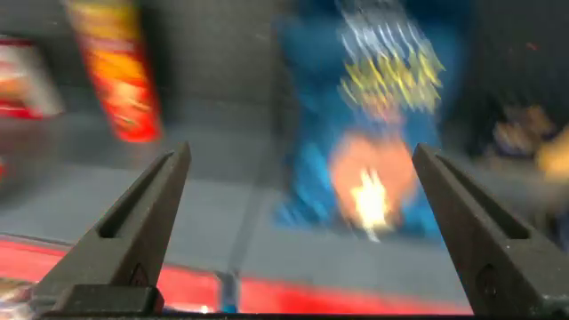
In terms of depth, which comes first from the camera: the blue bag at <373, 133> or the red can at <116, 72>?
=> The blue bag at <373, 133> and the red can at <116, 72> differ in depth, and the closer of them is the blue bag.
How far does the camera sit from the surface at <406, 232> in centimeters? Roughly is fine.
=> From where the picture was taken, the surface at <406, 232> is about 31 cm away.
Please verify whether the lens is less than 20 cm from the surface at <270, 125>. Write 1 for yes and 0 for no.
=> 0
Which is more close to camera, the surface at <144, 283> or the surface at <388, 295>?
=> Of the two, the surface at <144, 283> and the surface at <388, 295>, the one nearest the camera is the surface at <144, 283>.
